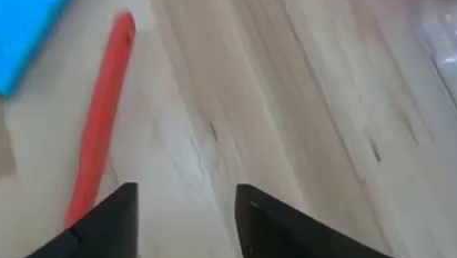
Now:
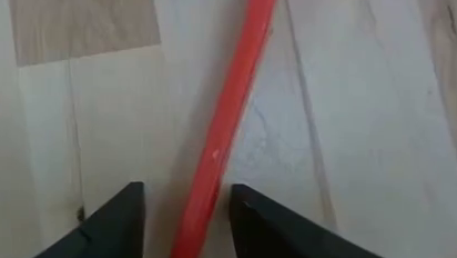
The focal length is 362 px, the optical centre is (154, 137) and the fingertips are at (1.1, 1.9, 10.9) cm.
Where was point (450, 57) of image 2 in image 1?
[215, 156]
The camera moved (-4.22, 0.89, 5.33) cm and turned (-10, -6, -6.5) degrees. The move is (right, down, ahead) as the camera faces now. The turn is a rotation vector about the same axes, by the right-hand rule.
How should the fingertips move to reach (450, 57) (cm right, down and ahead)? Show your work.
Same point in image 1: (215, 156)
Lens distortion: small
Without the rotation = (215, 156) rotated by (10, 6, 6.5) degrees = (256, 102)
Disparity in x = 256 - 450 = -194 px
Pixels from centre = 256 - 154 = 102 px
Depth = (focal length * move right - pixels from centre * move ahead) / disparity = (362 * (-4.22) - 102 * 5.33) / (-194) = (-1527.64 - 543.66) / (-194) = -2071.3 / (-194) = 10.7 cm
Right of the camera = (x - centre x) * depth / focal length = (450 - 154) * 10.7 / 362 = 8.7 cm
Down from the camera = (y - centre y) * depth / focal length = (57 - 137) * 10.7 / 362 = -2.4 cm
From the fingertips = (right, down, depth) - fingertips = (8.7, -2.4, 10.7) - (1.1, 1.9, 10.9) = (7.6, -4.3, -0.2) cm
Between the fingers? no
